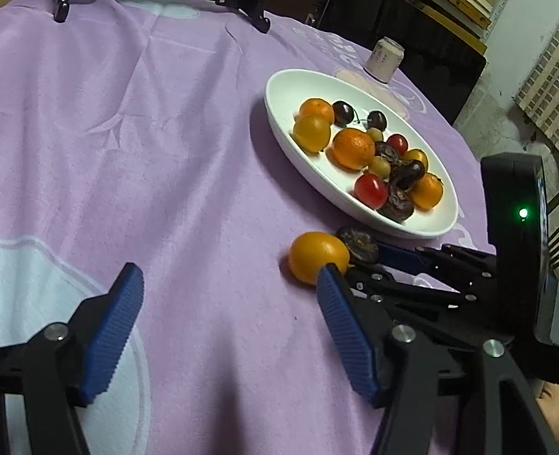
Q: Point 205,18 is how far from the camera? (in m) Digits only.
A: 0.481
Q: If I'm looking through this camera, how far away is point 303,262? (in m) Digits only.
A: 0.215
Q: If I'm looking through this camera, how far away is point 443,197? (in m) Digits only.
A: 0.361
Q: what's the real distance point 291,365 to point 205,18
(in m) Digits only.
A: 0.549
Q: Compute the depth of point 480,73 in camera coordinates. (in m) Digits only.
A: 1.398
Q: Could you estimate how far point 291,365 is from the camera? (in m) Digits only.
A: 0.182
